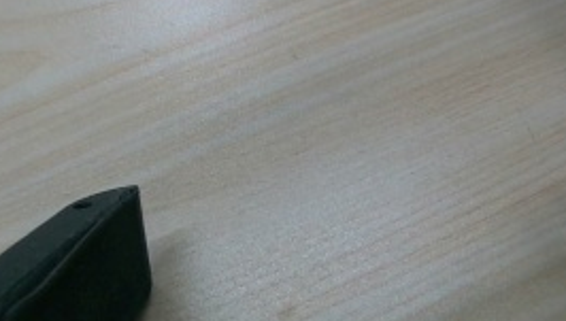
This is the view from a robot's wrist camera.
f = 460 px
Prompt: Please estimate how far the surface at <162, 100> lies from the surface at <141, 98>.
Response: Approximately 0.6 cm.

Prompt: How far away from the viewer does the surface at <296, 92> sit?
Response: Approximately 12.1 cm.

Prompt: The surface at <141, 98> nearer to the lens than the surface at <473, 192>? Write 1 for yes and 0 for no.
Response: 0

